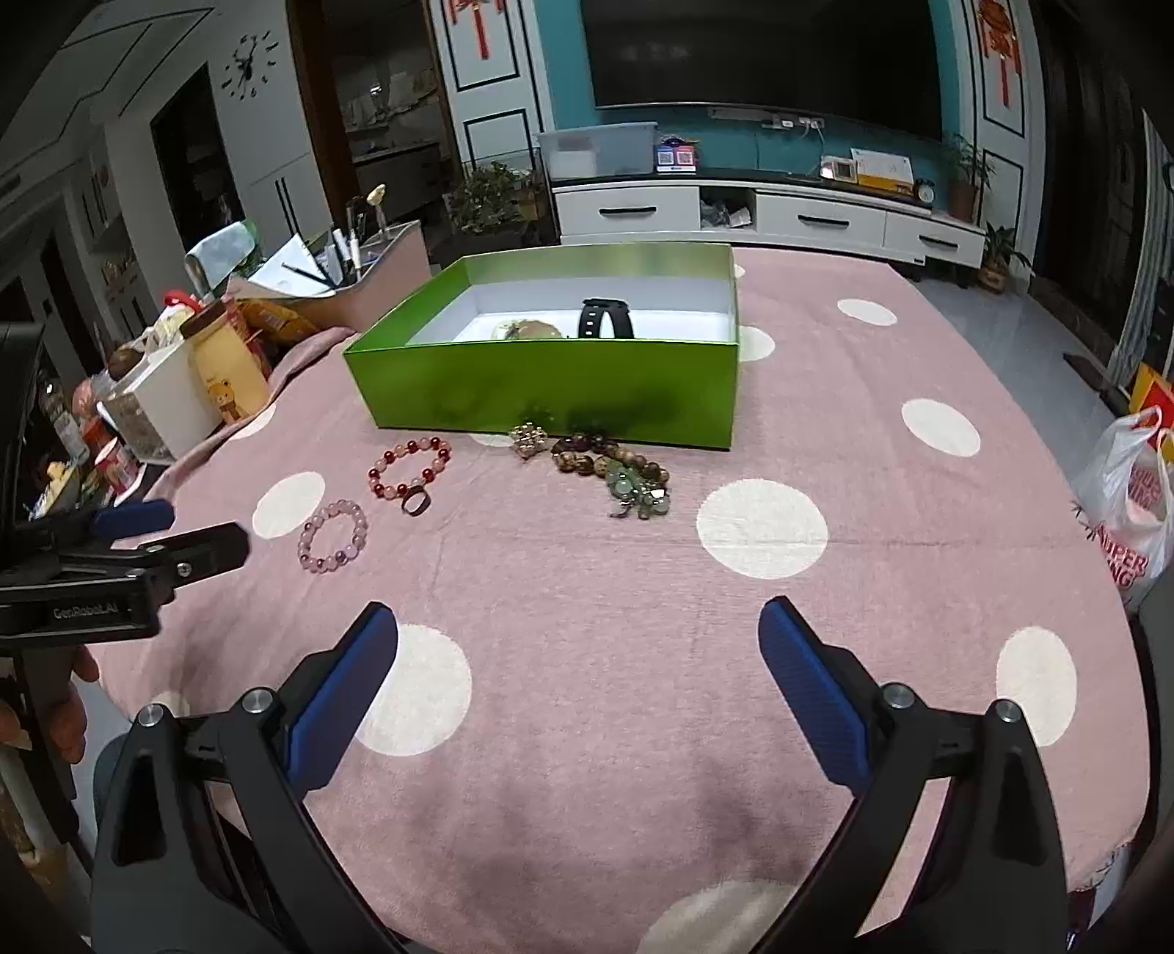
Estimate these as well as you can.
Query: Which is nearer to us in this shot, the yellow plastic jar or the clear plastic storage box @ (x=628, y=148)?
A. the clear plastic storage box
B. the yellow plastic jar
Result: B. the yellow plastic jar
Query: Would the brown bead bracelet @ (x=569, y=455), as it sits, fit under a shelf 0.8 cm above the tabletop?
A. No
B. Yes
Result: A. No
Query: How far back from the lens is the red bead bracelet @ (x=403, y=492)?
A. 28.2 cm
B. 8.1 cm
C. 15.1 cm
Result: A. 28.2 cm
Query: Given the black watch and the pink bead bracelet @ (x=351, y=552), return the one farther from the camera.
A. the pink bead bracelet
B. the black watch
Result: B. the black watch
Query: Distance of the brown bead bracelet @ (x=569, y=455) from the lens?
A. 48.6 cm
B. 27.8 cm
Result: B. 27.8 cm
